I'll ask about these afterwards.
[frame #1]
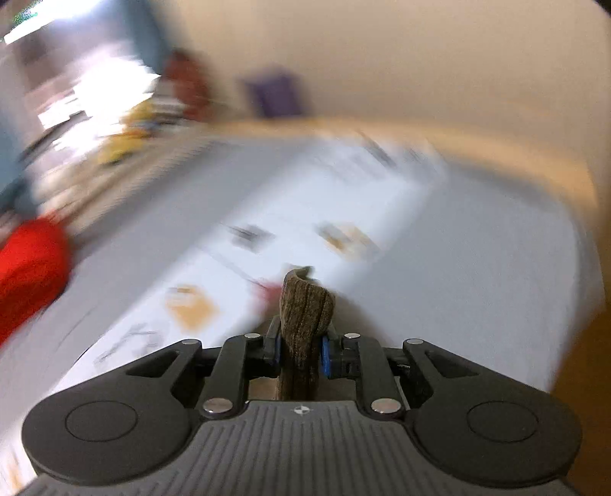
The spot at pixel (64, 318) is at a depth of 530 mm.
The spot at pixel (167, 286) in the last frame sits 478 mm from the camera.
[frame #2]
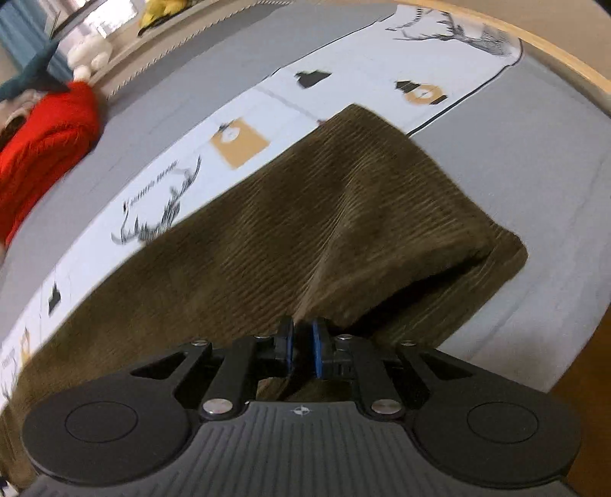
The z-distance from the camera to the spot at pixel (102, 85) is 861 mm.
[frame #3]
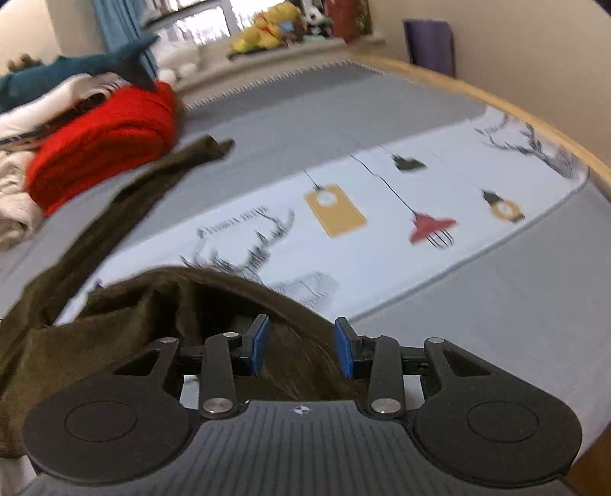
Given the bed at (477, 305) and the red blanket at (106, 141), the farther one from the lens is the red blanket.
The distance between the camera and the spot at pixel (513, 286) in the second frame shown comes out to 169 mm.
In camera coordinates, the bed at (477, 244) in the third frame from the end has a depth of 325 mm.
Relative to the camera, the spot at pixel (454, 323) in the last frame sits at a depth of 251 mm.
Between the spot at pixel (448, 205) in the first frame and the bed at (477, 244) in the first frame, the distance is 99 mm.
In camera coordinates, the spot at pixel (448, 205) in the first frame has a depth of 401 mm.
